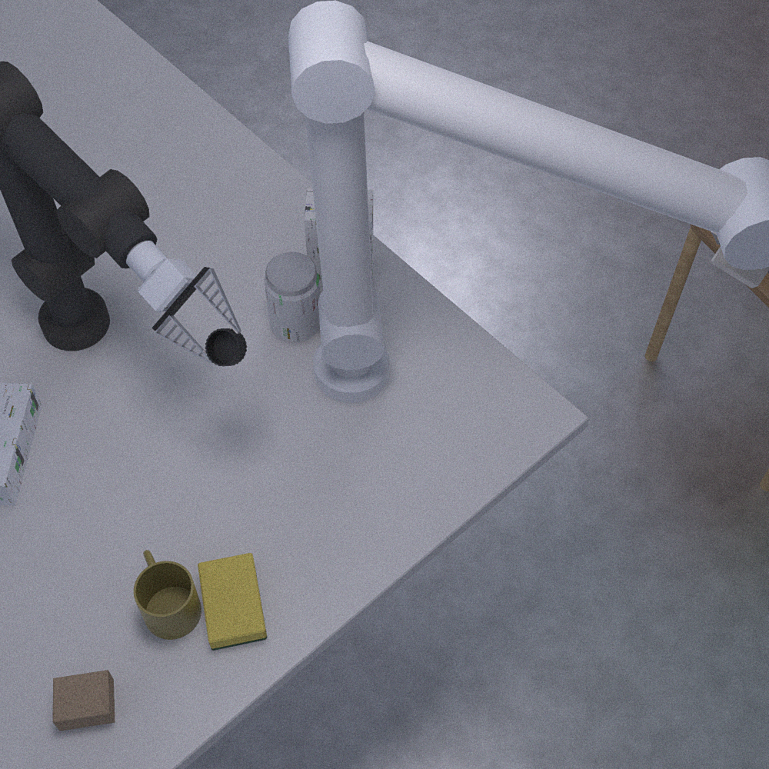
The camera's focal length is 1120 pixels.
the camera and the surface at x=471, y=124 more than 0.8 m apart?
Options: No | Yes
Yes
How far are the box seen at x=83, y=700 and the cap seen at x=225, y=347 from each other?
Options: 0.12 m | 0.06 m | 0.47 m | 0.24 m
0.47 m
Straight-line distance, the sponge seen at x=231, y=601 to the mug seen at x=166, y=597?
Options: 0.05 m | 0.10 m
0.10 m
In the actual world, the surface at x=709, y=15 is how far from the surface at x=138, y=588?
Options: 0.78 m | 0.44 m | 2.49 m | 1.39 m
2.49 m
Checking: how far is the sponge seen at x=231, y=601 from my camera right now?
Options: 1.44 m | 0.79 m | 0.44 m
1.44 m
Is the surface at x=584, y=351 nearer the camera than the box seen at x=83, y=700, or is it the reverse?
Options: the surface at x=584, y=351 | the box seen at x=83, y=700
the box seen at x=83, y=700
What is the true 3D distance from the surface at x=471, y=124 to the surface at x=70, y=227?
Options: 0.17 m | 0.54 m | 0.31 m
0.54 m
